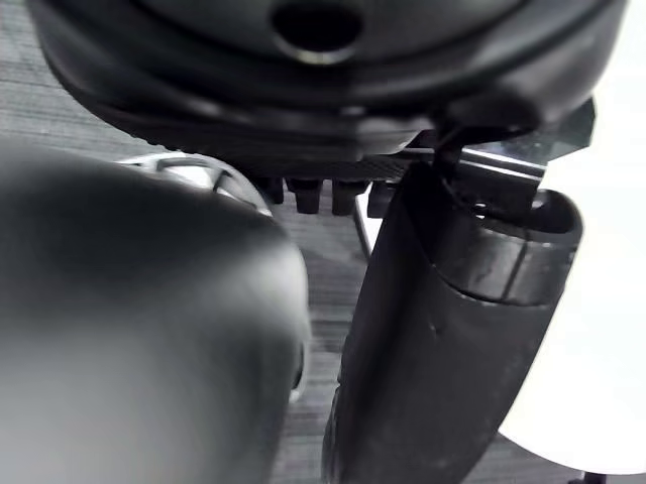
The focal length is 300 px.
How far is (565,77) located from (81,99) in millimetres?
79

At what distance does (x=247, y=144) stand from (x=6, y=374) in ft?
0.211

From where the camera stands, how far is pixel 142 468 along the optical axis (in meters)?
0.063

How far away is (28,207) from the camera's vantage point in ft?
0.248

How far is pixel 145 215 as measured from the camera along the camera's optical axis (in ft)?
0.275

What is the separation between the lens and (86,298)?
2.65 inches

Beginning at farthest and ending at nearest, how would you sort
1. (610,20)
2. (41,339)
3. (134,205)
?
(134,205)
(41,339)
(610,20)

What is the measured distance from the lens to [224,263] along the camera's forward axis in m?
0.083

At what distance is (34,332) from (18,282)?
0.013 m

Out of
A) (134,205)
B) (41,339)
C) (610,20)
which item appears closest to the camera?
(610,20)

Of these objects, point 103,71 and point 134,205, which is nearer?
point 103,71

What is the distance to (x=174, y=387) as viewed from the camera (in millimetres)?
69

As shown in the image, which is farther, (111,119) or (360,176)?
(360,176)

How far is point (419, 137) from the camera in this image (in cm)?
6.2

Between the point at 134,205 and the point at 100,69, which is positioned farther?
the point at 134,205

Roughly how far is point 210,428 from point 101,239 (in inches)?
2.06

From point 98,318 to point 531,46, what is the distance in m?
0.092

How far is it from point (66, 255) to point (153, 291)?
0.020m

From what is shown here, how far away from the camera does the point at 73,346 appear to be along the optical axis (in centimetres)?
6.3

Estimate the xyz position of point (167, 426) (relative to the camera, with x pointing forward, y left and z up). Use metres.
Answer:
(0.066, 0.037, -0.037)

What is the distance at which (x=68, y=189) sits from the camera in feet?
0.270

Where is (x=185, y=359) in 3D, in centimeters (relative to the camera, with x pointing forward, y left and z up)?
(7.3, 3.6, -2.5)

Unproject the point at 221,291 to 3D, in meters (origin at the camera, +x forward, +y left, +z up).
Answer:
(0.081, 0.031, -0.009)
